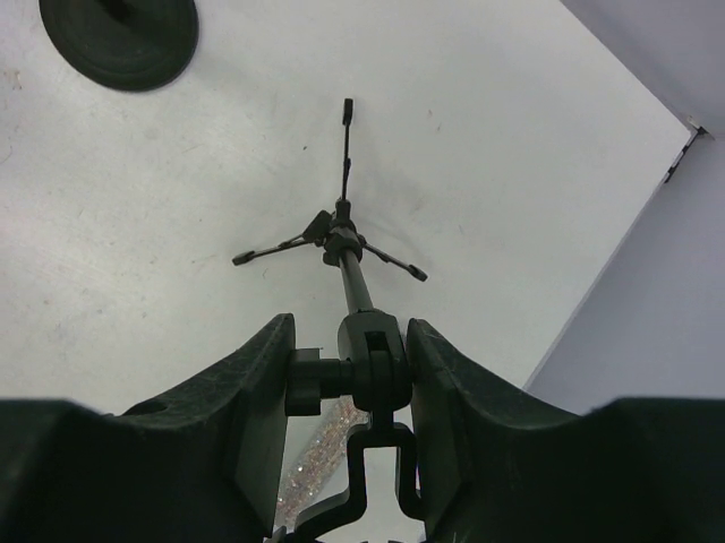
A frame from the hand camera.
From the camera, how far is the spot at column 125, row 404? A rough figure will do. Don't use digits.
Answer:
four hundred twenty-seven millimetres
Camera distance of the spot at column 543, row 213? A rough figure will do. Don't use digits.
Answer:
four hundred eighty-six millimetres
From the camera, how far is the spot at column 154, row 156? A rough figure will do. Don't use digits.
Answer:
three hundred eighty-nine millimetres
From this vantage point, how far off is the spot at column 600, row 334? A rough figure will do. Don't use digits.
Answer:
five hundred twenty millimetres
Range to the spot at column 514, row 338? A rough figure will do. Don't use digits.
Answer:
five hundred twelve millimetres
